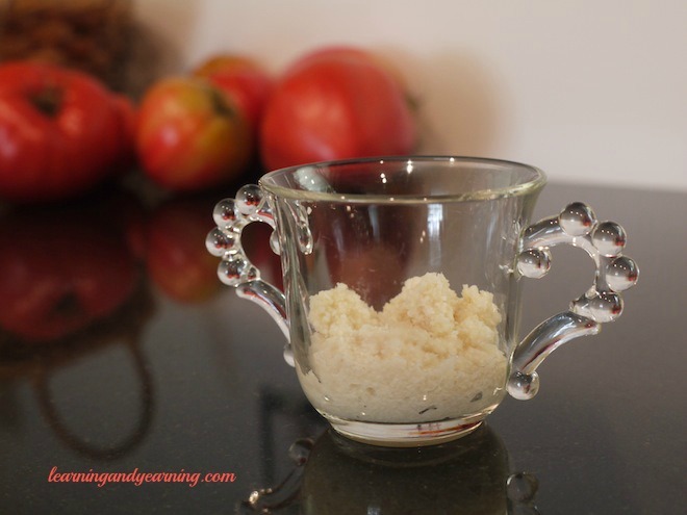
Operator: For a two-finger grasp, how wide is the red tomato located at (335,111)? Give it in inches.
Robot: 3.0
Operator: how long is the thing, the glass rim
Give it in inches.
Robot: 3.0
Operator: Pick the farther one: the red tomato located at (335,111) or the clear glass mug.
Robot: red tomato
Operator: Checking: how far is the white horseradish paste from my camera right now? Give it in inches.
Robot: 14.4
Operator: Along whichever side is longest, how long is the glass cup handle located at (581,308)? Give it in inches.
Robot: 2.1
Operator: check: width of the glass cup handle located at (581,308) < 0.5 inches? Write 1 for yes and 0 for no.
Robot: 0
